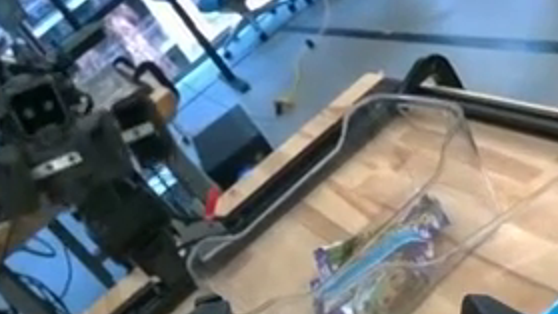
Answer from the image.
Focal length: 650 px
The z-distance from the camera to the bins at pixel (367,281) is fifty-five centimetres.
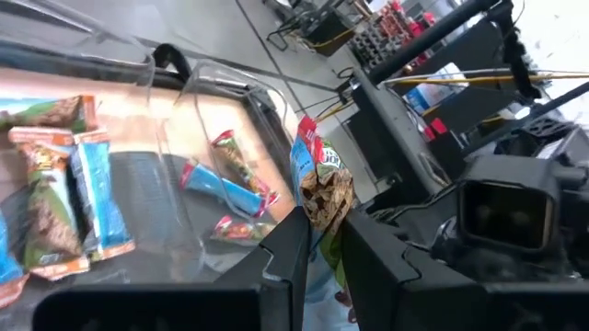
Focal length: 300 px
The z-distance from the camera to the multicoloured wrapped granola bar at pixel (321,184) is ten centimetres.
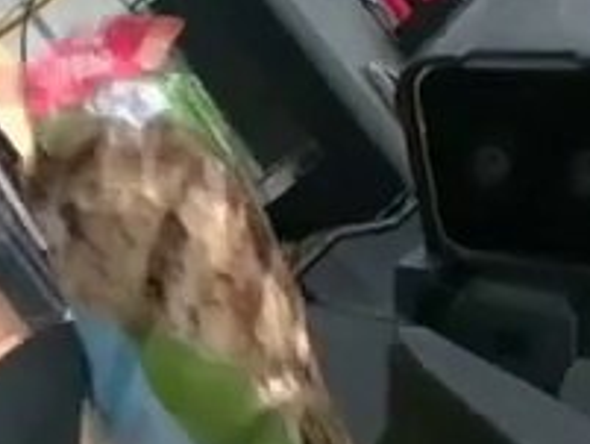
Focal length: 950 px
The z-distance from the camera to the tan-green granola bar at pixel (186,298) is ten centimetres.
